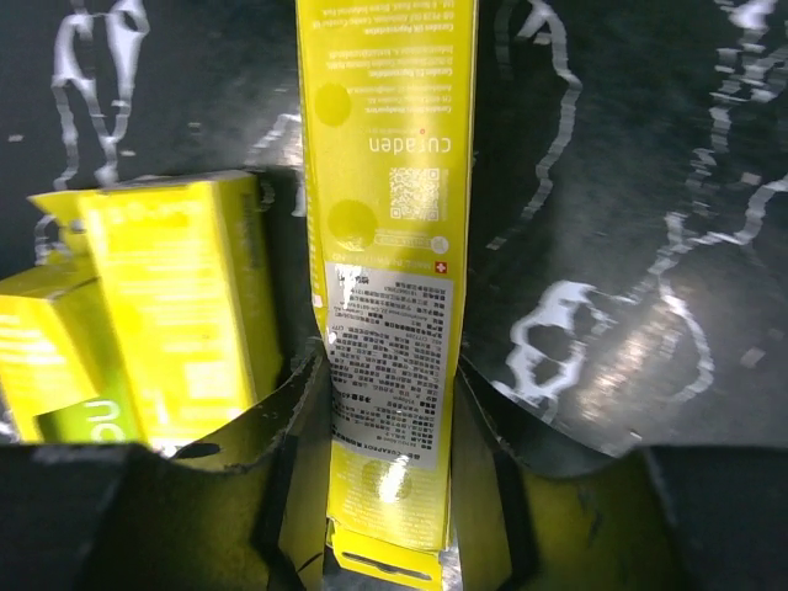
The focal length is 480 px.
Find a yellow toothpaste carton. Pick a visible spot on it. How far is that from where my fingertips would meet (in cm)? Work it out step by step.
Where the fingertips would meet: at (393, 363), depth: about 14.9 cm
Yellow toothpaste carton: at (387, 67), depth: about 10.0 cm
Ahead = object depth - fingertip depth = 10.0 - 14.9 = -4.9 cm
Right of the fingertips: about -0.1 cm
Down from the fingertips: about -6.8 cm
Total distance = sqrt(ahead^2 + right^2 + down^2) = sqrt((-4.9)^2 + (-0.1)^2 + (-6.8)^2) = 8.4 cm
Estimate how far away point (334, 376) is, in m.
0.130
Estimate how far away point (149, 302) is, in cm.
12.9
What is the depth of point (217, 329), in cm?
12.9
